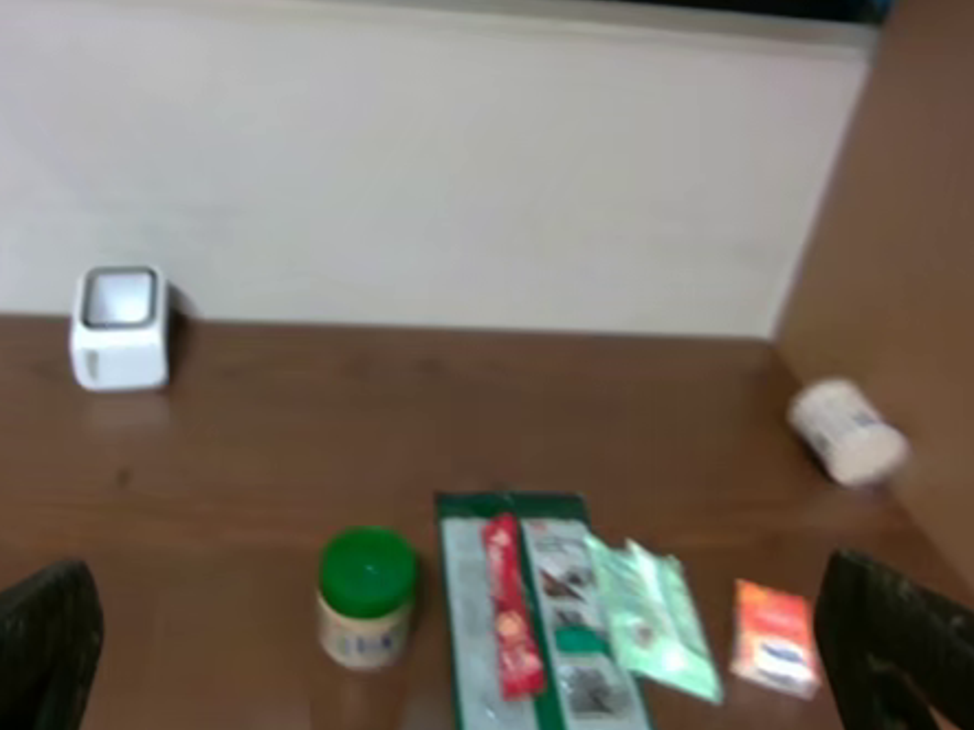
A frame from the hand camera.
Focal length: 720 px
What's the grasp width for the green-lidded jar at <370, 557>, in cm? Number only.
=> 6.2
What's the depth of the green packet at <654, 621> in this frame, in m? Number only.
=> 0.538
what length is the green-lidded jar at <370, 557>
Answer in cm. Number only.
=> 9.7
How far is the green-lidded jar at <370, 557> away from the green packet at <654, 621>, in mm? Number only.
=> 223
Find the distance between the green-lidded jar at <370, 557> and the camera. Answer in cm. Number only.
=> 49.6
